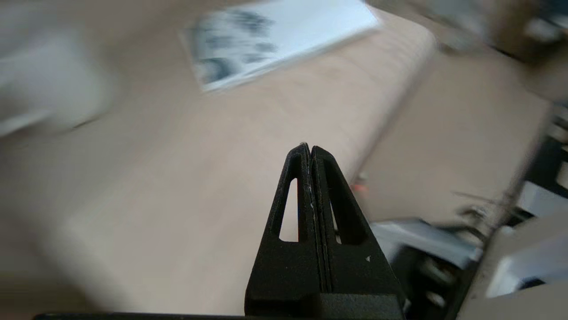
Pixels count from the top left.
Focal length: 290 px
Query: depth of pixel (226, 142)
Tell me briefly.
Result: Pixel (226, 142) lies at roughly 30.7 cm from the camera.
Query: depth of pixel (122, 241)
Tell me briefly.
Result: Pixel (122, 241) lies at roughly 25.3 cm from the camera.
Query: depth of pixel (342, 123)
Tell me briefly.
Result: Pixel (342, 123) lies at roughly 32.0 cm from the camera.
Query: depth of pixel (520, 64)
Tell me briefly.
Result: Pixel (520, 64) lies at roughly 124.0 cm from the camera.
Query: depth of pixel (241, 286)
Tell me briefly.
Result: Pixel (241, 286) lies at roughly 24.0 cm from the camera.
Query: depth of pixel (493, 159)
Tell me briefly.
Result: Pixel (493, 159) lies at roughly 123.1 cm from the camera.
